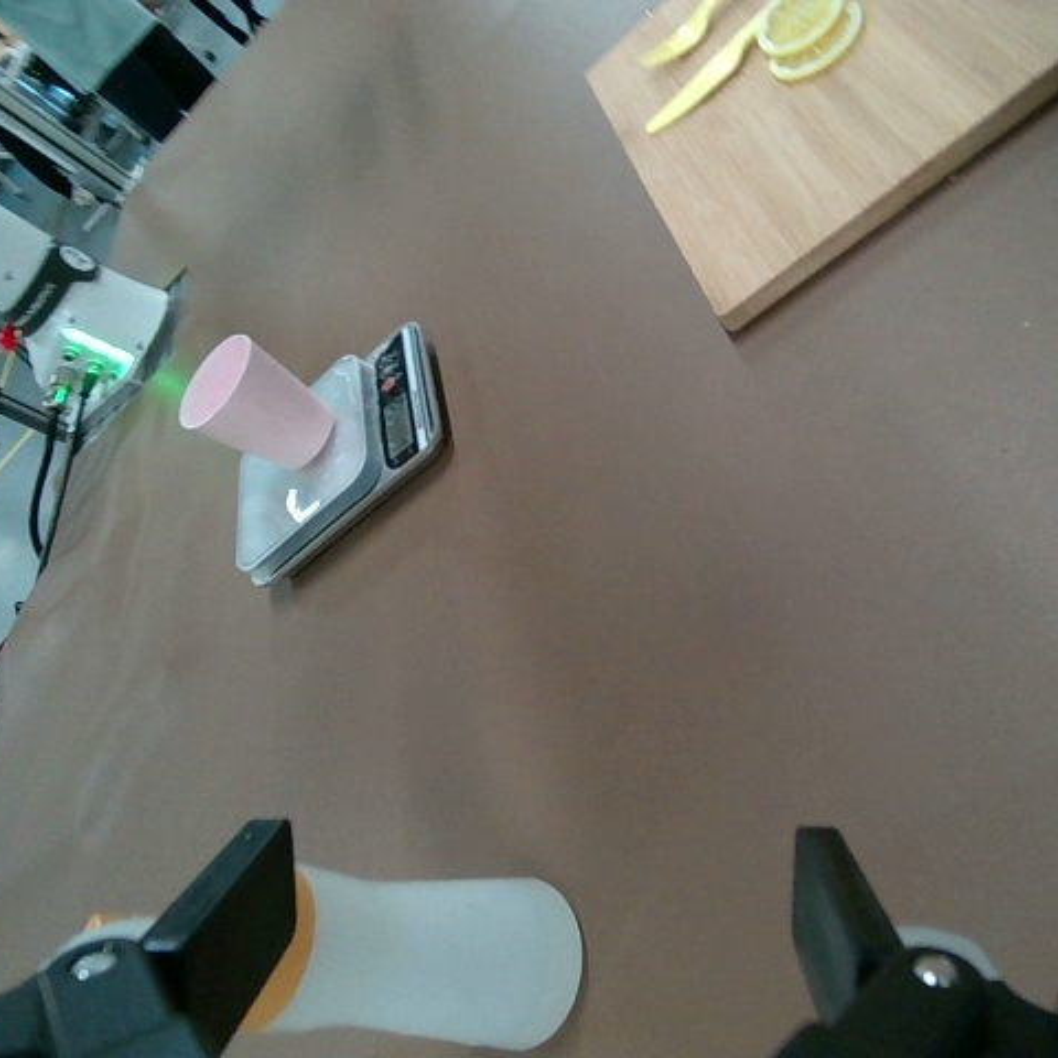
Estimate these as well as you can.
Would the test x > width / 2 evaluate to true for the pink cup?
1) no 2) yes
1

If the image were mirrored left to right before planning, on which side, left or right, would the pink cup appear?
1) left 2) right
2

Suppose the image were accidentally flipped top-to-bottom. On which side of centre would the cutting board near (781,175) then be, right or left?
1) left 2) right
2

